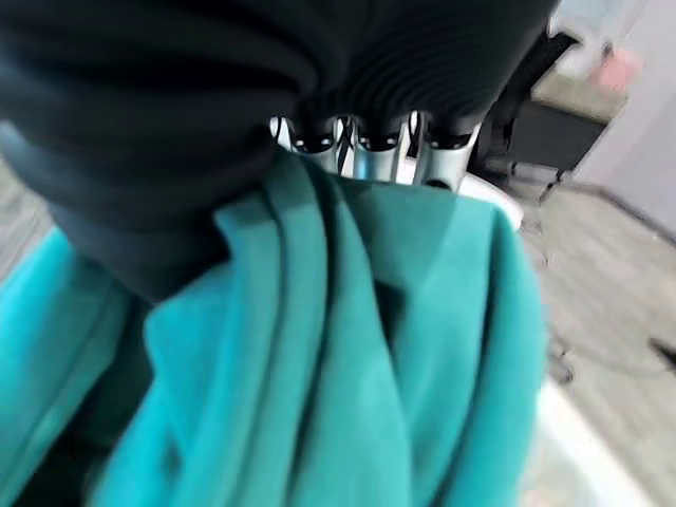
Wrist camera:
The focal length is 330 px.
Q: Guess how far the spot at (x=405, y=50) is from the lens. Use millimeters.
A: 62mm.
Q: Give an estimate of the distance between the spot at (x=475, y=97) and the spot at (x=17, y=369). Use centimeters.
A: 11.1cm.
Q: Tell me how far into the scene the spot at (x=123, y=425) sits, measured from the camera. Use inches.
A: 3.0in.
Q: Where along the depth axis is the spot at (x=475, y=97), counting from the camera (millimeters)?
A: 76mm.
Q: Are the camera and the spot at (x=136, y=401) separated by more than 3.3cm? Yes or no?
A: Yes.
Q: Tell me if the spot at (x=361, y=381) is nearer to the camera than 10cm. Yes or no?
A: Yes.
